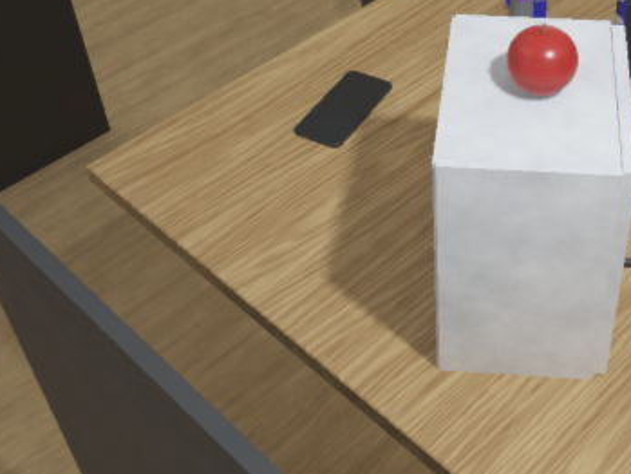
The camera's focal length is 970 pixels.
Which one is deeper in the image, the point at (568, 317) or the point at (371, 460)? The point at (371, 460).
Along the viewing direction, how far away is the point at (463, 360)? 1.044 meters.
Camera distance of the point at (610, 47)? 0.937 meters.
Checking: how far is the point at (463, 360) from the point at (574, 364)? 0.116 meters.
what depth is the point at (425, 277) at 1.151 meters.
Need the camera-distance difference: the point at (574, 364) minus the point at (467, 118). 0.133 meters.
